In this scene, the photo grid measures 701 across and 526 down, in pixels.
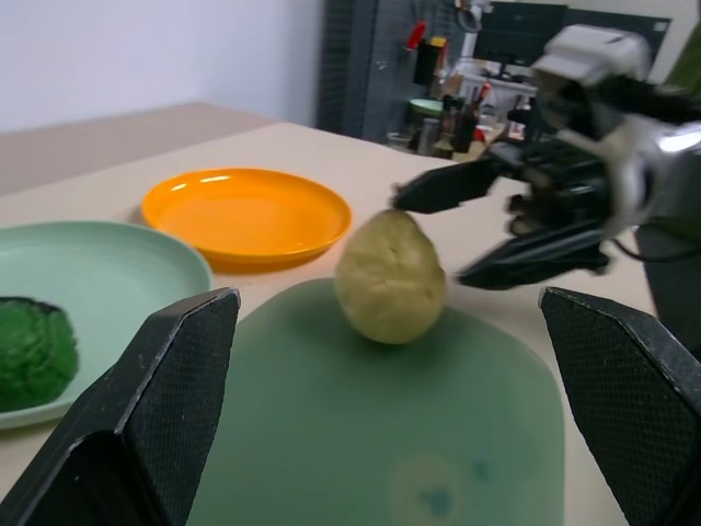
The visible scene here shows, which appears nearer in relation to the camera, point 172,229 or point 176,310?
point 176,310

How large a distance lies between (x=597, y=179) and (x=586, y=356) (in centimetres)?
18.1

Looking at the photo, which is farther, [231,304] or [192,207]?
[192,207]

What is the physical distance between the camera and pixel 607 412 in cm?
7.6

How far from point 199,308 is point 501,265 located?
0.17 m

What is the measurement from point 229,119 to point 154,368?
792mm

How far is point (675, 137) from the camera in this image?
0.23 meters

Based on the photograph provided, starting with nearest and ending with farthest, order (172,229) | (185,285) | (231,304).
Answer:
1. (231,304)
2. (185,285)
3. (172,229)

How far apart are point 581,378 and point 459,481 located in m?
0.15

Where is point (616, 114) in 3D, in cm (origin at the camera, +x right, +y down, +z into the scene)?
(14.4, -8.2, 23.2)

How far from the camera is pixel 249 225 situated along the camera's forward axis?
16.34 inches

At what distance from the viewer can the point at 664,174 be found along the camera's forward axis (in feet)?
0.77

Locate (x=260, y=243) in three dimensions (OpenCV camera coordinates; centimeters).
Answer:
(-8.0, -1.9, 38.7)

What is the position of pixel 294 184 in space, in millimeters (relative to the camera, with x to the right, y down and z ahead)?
(-64, -93, 496)

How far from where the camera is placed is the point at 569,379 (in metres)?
0.09

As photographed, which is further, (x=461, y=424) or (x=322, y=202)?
(x=322, y=202)

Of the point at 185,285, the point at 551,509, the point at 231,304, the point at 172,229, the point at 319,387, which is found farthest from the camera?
the point at 172,229

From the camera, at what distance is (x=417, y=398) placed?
0.25 metres

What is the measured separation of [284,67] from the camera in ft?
3.44

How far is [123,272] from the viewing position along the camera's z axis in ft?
1.04

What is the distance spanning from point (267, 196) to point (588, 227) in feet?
1.12

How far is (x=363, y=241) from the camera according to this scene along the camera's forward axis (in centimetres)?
26.6

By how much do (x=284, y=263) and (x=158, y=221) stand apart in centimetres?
12.4
